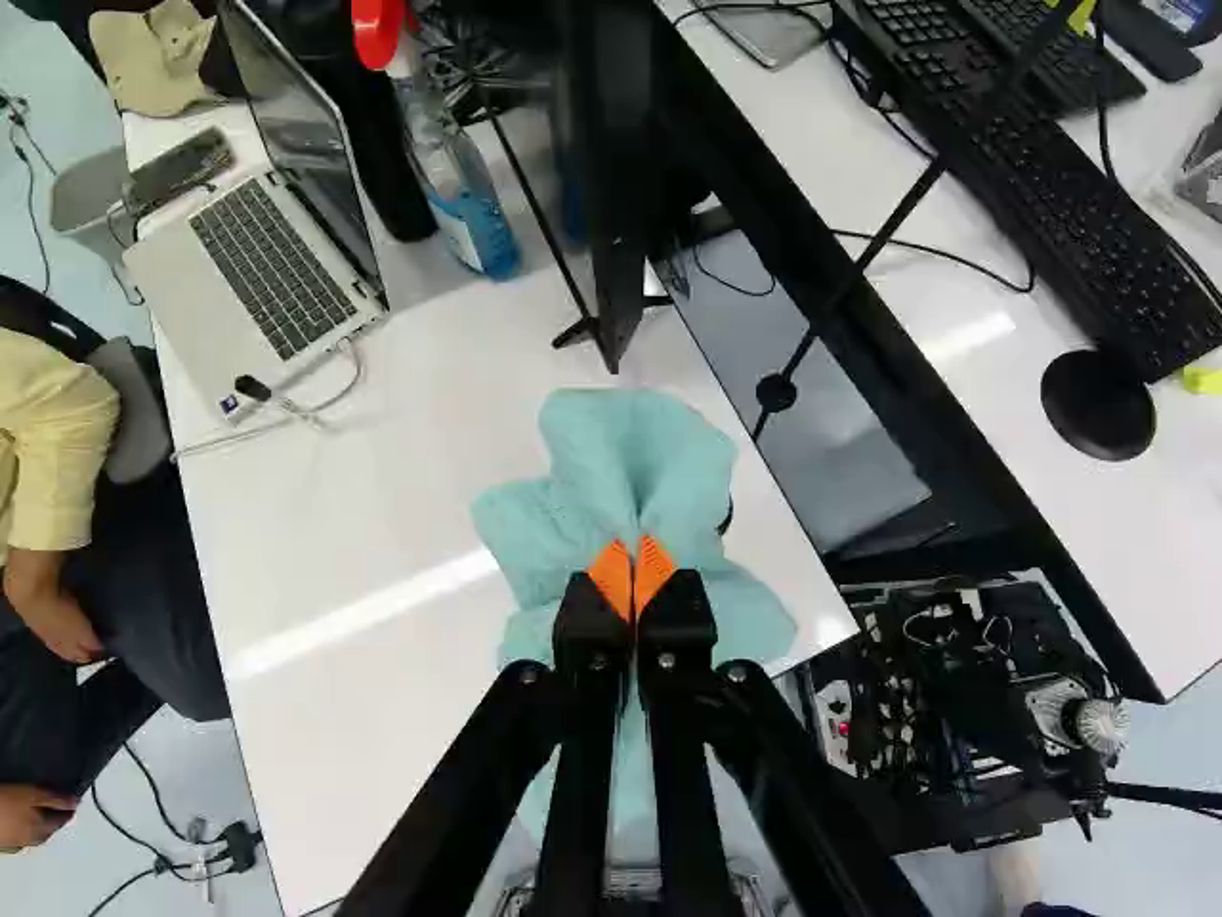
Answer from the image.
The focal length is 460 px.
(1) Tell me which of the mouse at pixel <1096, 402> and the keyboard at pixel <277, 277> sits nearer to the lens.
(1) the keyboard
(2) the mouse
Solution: (2)
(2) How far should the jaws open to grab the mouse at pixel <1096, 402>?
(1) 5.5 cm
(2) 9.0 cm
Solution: (2)
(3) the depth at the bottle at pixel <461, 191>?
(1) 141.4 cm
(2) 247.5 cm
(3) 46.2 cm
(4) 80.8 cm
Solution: (3)
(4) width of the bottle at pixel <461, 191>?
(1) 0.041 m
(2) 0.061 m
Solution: (2)
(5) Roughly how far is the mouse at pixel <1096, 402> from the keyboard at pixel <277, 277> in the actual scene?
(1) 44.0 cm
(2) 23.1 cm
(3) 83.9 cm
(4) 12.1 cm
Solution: (3)
